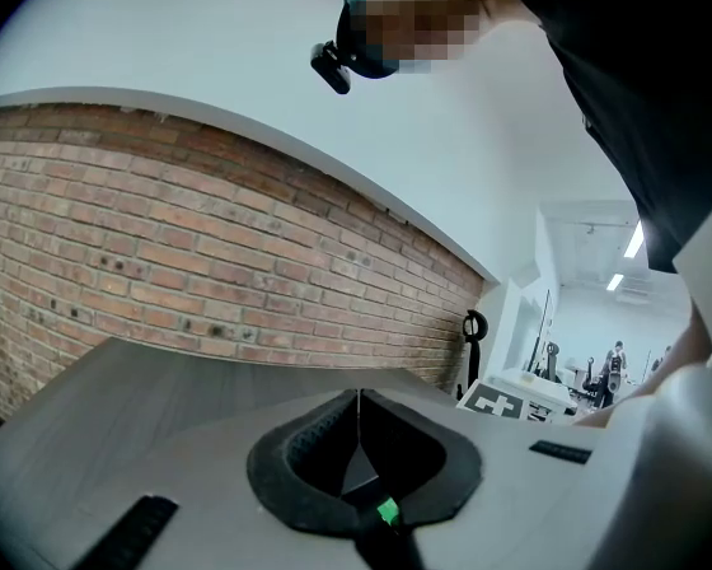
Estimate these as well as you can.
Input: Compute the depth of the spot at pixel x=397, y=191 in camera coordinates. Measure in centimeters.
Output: 57.6 cm
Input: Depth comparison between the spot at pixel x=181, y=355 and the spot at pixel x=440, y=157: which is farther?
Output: the spot at pixel x=440, y=157
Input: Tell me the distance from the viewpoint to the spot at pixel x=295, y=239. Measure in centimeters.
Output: 56.4 cm
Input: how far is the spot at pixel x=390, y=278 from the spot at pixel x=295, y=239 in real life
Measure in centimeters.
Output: 40.1 cm
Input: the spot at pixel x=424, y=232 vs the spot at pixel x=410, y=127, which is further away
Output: the spot at pixel x=424, y=232
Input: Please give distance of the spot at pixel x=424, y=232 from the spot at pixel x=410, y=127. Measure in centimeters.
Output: 40.4 cm
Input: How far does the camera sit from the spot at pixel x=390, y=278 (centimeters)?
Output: 77.3 cm
